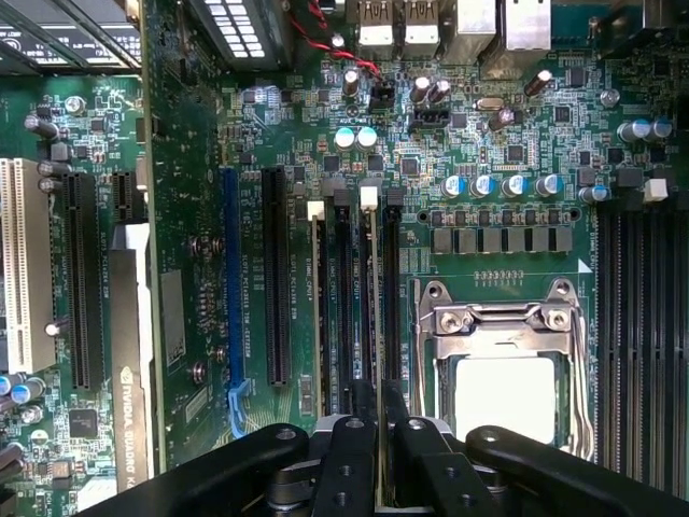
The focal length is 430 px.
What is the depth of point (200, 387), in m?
0.140
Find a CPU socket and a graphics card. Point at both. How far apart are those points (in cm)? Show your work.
CPU socket: at (500, 377), depth ≈ 17.9 cm
Graphics card: at (128, 365), depth ≈ 11.3 cm
Difference across the image ≈ 12.6 cm
Depth difference = 17.9 − 11.3 = 6.6 cm
Distance = √(difference across the image² + depth difference²) = √(12.6² + 6.6²) = 14.2 cm
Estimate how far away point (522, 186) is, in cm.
17.5
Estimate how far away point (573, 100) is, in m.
0.182
